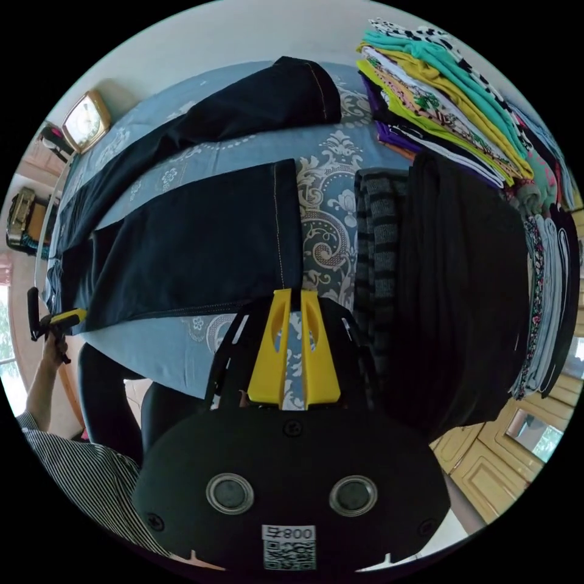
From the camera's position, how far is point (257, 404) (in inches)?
2.26

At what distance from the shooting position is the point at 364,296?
0.209 m

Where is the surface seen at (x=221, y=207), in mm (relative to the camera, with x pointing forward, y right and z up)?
(240, -117, 145)

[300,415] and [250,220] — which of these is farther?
[250,220]

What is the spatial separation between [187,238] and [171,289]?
0.092 m

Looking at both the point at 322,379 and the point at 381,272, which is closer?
the point at 322,379

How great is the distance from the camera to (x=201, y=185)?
0.808 feet

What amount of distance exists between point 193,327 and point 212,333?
3.8 cm

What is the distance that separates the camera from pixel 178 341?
0.261 m

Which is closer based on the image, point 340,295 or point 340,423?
point 340,423

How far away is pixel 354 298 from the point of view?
230 mm

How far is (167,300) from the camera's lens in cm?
25.4

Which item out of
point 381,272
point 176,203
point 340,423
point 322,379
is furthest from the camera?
point 176,203

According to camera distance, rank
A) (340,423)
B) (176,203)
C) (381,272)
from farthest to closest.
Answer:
(176,203) → (381,272) → (340,423)

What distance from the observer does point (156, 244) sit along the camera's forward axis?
0.250 meters

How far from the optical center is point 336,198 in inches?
10.20

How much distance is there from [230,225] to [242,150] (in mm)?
181

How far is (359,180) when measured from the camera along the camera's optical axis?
19.4 cm

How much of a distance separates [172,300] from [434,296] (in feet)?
1.204

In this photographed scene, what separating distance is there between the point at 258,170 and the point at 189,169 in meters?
0.168

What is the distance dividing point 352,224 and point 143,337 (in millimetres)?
459

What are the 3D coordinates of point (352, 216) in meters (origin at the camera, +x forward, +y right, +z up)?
(0.260, 0.100, 0.136)

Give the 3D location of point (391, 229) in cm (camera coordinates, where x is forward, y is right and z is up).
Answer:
(16.9, 11.3, 7.8)
